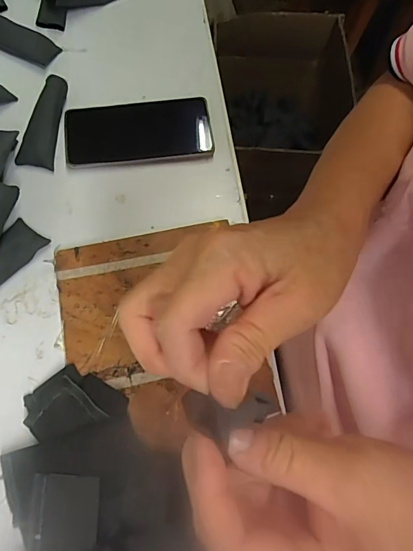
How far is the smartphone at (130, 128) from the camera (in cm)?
46.8
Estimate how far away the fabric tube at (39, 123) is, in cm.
45.5
